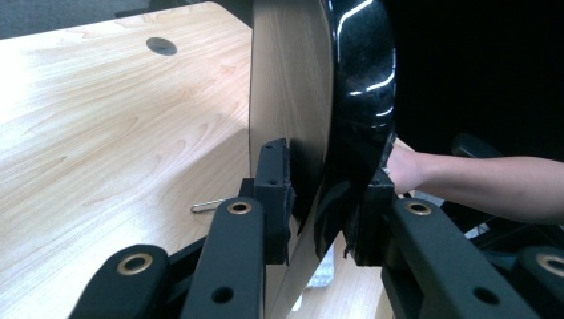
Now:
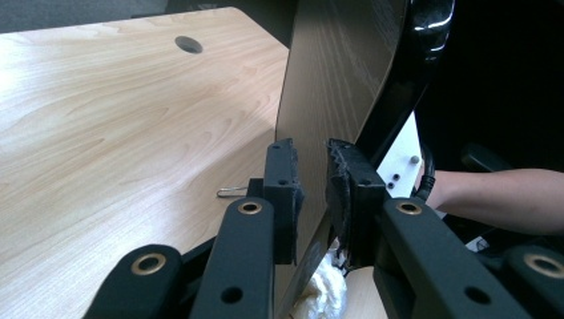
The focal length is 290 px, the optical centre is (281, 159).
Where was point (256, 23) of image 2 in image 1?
[235, 17]
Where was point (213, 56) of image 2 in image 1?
[188, 57]
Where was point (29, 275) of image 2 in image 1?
out of view
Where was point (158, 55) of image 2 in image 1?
[128, 60]
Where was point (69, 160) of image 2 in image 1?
[27, 183]
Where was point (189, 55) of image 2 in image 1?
[162, 57]
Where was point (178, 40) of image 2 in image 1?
[150, 42]
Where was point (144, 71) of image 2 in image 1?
[112, 78]
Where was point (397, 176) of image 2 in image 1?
hidden
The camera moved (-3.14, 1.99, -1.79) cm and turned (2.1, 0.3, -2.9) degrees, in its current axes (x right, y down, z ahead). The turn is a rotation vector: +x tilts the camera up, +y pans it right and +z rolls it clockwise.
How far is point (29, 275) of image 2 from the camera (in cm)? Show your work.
Same point in image 1: out of view, so can't triangulate
Estimated depth ≈ 22.3 cm
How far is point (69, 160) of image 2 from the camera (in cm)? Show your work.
Same point in image 1: (27, 183)
Lens distortion: small
Corrected for the turn = (27, 183) rotated by (-2.1, -0.3, 2.9) degrees = (22, 181)
Parallax in x = 22 - 69 = -47 px
Pixels from centre = 22 - 281 = -259 px
Depth = (focal length * move right - pixels from centre * move ahead) / parallax = (290 * (-3.14) - (-259) * (-1.79)) / (-47) = (-910.6 - 463.61) / (-47) = -1374.21 / (-47) = 29.2 cm
